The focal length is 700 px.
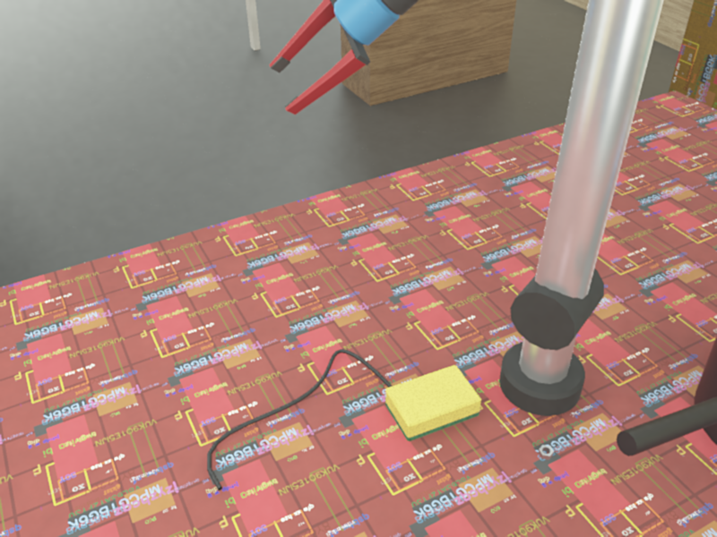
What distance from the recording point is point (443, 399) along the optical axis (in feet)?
2.487

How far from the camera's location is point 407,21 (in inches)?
105.62

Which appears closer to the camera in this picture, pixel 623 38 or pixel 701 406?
pixel 623 38

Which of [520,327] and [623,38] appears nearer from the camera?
[623,38]

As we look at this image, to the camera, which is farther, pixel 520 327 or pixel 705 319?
pixel 705 319

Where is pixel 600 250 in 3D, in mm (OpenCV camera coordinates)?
(349, -26, 1010)

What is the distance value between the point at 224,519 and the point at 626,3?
0.571 metres

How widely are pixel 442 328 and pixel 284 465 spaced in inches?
10.78

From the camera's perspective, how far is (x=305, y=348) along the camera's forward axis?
33.91 inches

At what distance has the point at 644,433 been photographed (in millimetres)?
602

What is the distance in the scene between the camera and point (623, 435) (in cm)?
60.5

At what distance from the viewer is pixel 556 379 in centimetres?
76.2

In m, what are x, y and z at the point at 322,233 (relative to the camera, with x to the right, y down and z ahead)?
(-0.055, -0.053, 1.053)

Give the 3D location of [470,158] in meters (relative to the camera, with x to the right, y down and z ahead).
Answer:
(0.196, -0.191, 1.222)

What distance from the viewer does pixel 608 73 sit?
0.546 metres

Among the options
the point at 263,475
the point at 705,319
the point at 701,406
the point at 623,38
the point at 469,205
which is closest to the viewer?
the point at 623,38

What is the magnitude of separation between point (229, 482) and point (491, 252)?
500 millimetres

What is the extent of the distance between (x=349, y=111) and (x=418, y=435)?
219.4 centimetres

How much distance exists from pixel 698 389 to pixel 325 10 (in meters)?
0.590

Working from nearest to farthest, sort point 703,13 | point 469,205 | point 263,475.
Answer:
point 263,475 → point 469,205 → point 703,13

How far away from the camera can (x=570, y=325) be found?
0.682 m

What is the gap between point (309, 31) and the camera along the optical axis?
799mm

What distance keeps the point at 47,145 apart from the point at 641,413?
2.423 meters
